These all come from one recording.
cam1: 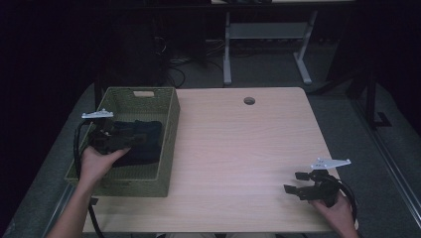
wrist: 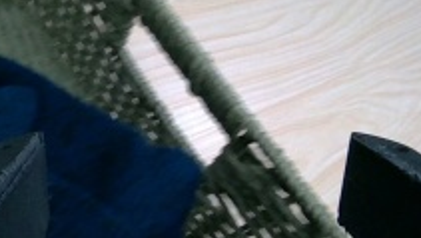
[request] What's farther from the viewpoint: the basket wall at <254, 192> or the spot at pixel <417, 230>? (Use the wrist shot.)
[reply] the basket wall at <254, 192>
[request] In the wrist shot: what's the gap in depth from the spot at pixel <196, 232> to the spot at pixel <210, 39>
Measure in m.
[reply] 0.157m
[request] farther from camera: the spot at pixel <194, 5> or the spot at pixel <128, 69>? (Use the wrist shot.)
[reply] the spot at pixel <194, 5>
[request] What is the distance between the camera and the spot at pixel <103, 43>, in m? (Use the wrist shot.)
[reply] 0.244m
